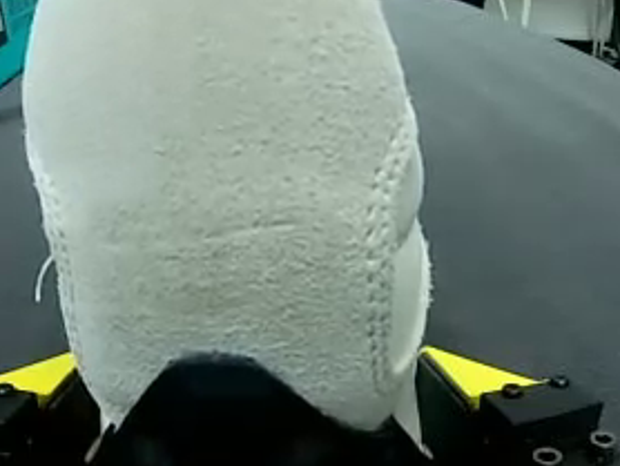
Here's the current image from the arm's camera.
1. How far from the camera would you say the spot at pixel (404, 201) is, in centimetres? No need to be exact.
About 7 centimetres from the camera.
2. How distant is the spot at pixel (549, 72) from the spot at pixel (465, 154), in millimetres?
Close to 224 millimetres.
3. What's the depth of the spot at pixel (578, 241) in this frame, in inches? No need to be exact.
Roughly 7 inches from the viewpoint.
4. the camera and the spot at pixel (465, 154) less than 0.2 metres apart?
No
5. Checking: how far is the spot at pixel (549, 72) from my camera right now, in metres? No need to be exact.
About 0.39 metres.
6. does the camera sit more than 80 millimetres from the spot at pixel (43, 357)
Yes
